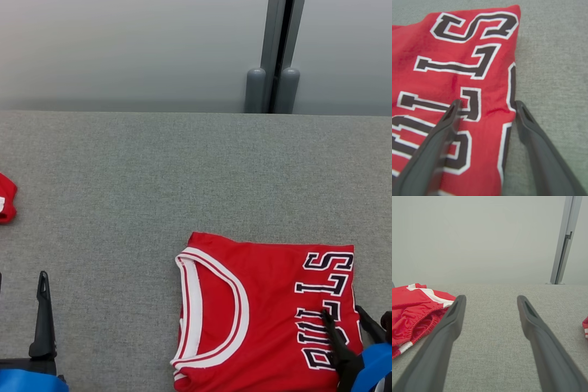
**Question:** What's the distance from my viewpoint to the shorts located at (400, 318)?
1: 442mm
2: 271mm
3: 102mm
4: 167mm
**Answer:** 2

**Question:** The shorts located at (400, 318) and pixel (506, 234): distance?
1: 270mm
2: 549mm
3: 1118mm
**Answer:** 2

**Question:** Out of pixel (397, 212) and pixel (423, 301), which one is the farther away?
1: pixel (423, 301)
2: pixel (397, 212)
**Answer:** 2

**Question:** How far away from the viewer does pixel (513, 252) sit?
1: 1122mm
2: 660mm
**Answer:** 2

